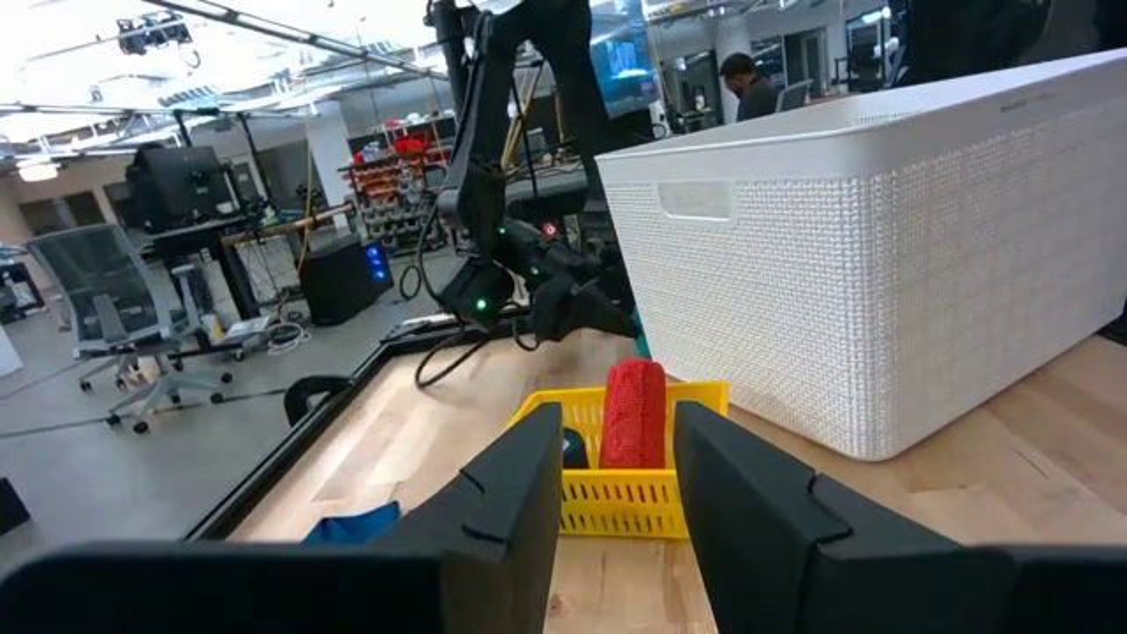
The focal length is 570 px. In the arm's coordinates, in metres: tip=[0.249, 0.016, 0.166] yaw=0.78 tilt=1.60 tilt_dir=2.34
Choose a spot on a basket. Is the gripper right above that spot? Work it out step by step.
Basket: at (874, 236)
Where the gripper would land: below the picture
Offset right in the picture ≈ 0.151 m
Offset up in the picture ≈ 0.205 m
Picture right, in the arm's axes = (cos(yaw), sin(yaw)) = (cos(0.78), sin(0.78)) = (0.711, 0.703)
Picture up, in the arm's axes = (-sin(yaw), cos(yaw)) = (-0.703, 0.711)
Move = offset right * picture right + offset up * picture up = 0.151 * (0.711, 0.703) + 0.205 * (-0.703, 0.711) = (-0.037, 0.252) m
New position = tip + move = (0.249, 0.016) + (-0.037, 0.252) = (0.212, 0.268) m
Distance to move = sqrt((-0.037)^2 + 0.252^2) = 0.255 m
Lined up (within 0.02 m)? 0.255 >= 0.02, so no
